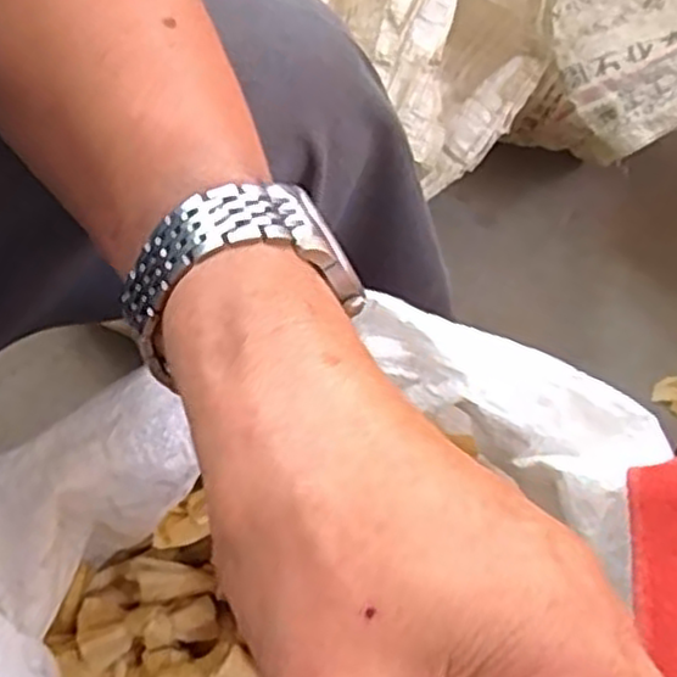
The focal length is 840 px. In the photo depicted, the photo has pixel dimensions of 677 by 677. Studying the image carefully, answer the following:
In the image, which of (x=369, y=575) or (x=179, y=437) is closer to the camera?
(x=369, y=575)

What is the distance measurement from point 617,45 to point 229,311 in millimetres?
646

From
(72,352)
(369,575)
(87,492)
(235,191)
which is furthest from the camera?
(72,352)

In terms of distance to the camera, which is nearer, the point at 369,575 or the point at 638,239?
the point at 369,575

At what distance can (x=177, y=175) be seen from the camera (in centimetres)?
21.1

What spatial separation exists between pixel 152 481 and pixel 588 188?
65.6 cm

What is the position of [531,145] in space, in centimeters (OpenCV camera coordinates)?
(20.2, -20.4, 86.3)

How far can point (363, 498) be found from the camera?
170 mm

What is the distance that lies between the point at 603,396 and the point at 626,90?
462mm

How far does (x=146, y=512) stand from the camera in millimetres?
350

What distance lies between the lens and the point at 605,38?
2.412 feet

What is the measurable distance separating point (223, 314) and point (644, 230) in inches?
29.28

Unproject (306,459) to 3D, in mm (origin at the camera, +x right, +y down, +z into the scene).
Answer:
(-7, 24, 175)

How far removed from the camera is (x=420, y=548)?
16.7 centimetres

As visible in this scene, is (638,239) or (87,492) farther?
(638,239)

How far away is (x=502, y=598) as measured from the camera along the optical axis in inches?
6.44

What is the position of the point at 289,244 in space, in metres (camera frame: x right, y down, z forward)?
(-0.012, -0.024, 0.208)

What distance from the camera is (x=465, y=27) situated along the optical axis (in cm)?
79.7

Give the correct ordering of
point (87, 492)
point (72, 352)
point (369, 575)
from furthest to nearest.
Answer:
point (72, 352) > point (87, 492) > point (369, 575)

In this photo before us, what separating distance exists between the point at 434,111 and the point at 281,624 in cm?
42.8

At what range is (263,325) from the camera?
190 millimetres

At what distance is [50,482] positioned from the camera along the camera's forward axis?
1.061ft

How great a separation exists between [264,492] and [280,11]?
0.709 feet
